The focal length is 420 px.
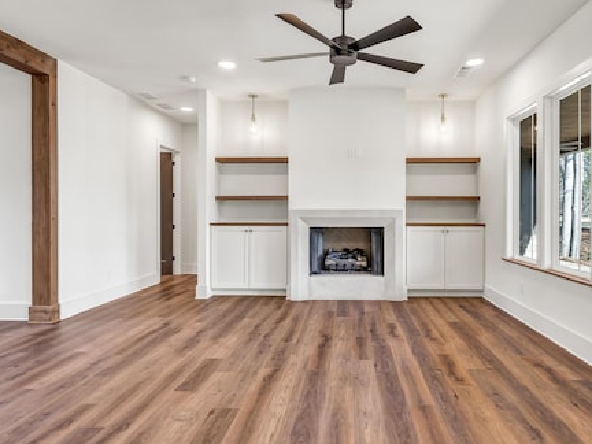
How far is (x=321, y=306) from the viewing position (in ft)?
16.5

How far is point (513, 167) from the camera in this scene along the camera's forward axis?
4.53 m

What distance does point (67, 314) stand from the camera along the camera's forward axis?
477cm

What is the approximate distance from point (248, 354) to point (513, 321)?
105 inches

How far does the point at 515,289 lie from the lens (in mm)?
4231

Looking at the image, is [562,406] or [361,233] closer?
[562,406]

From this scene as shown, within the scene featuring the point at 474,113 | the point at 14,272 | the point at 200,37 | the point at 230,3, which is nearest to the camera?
the point at 230,3

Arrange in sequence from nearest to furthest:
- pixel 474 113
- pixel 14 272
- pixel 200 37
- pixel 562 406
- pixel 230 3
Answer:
pixel 562 406
pixel 230 3
pixel 200 37
pixel 14 272
pixel 474 113

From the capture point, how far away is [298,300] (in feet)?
17.5

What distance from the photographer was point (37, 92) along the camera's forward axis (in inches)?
180

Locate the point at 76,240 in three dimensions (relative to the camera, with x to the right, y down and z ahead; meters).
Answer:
(-2.40, 0.21, 4.97)

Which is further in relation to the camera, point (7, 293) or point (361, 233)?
point (361, 233)

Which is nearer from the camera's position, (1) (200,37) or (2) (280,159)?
(1) (200,37)

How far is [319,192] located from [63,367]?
10.9 ft

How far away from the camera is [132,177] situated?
6.11m

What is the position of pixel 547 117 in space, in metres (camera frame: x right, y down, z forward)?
(2.34, -0.98, 3.61)

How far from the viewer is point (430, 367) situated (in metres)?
2.86

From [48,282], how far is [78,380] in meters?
1.96

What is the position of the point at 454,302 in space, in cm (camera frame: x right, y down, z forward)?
(201, 101, 504)

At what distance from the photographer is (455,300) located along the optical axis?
201 inches

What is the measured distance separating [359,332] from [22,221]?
363cm

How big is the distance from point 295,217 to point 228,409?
10.6ft

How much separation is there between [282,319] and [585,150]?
3218 mm
